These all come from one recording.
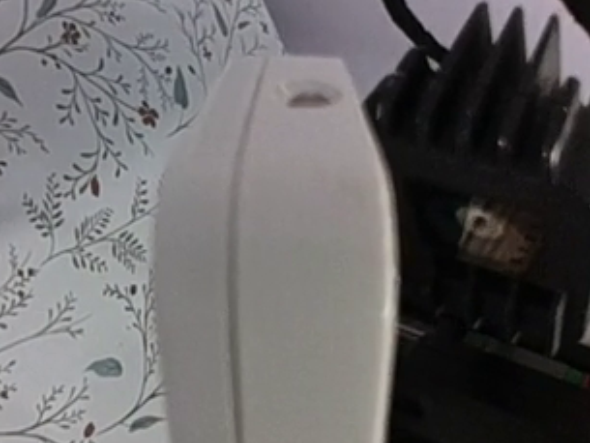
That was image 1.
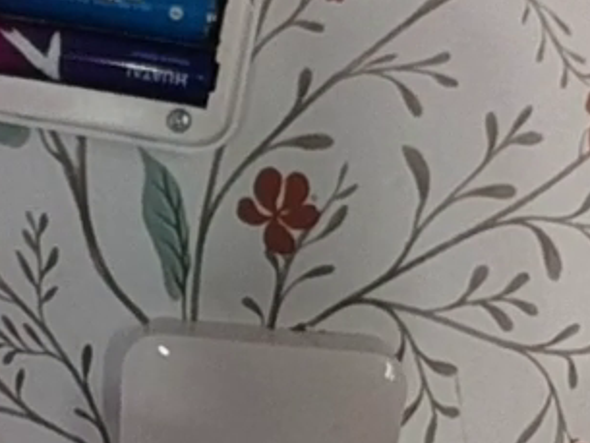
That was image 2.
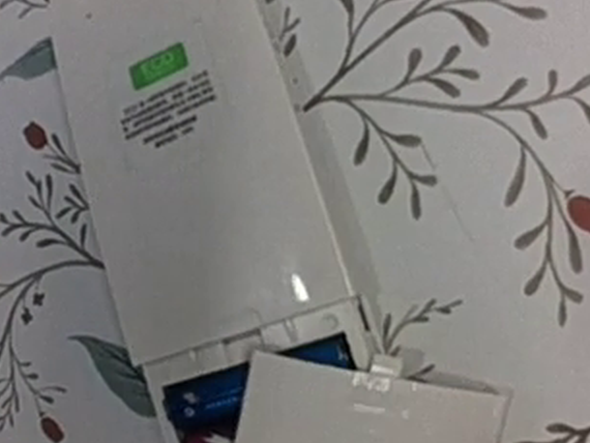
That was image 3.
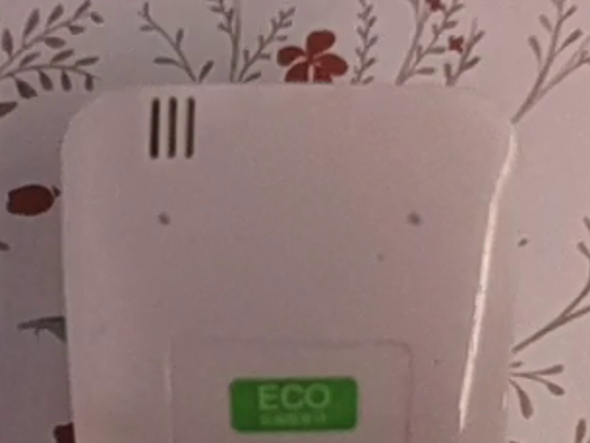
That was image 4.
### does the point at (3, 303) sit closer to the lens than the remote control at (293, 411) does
No.

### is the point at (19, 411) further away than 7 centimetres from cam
Yes.

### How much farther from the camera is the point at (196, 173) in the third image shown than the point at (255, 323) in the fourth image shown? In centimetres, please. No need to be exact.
7 centimetres.

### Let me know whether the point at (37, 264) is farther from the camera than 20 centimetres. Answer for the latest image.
No.

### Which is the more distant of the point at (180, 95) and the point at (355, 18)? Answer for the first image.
The point at (355, 18).

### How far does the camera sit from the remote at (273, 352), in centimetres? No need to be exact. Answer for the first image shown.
4 centimetres.

